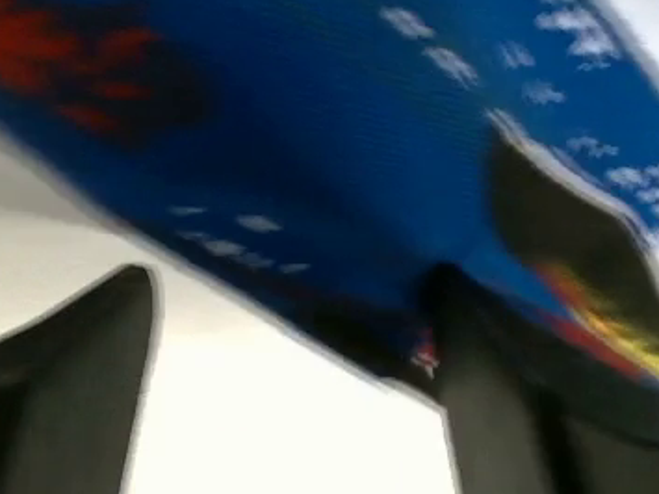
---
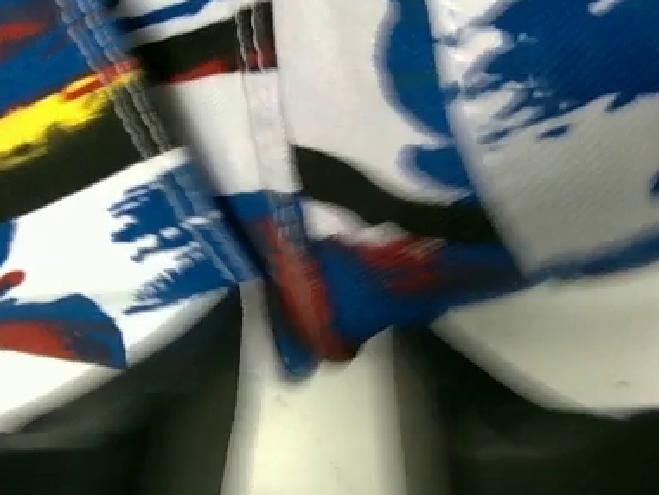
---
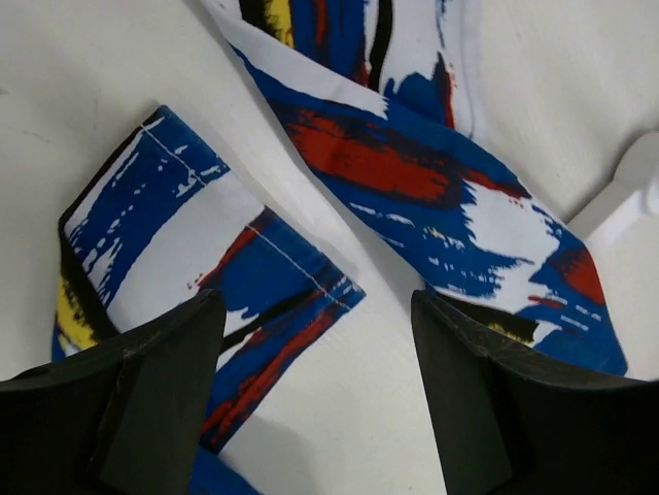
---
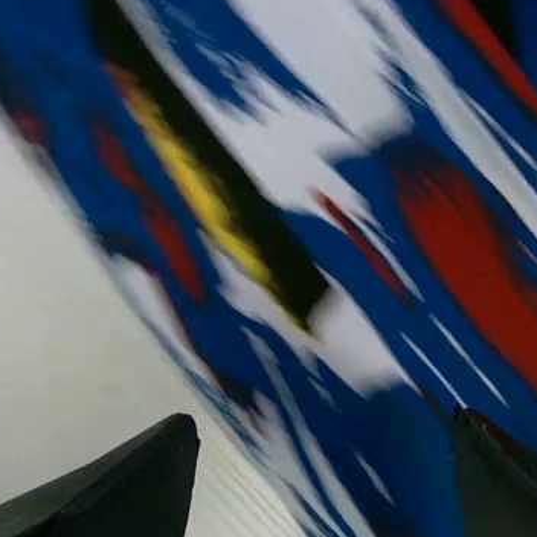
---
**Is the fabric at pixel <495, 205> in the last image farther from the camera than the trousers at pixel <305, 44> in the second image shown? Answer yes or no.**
yes

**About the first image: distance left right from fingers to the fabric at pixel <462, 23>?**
right by 30 millimetres

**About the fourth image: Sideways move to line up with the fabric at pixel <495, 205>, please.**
right by 59 millimetres

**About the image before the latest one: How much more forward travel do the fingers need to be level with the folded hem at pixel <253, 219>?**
61 millimetres

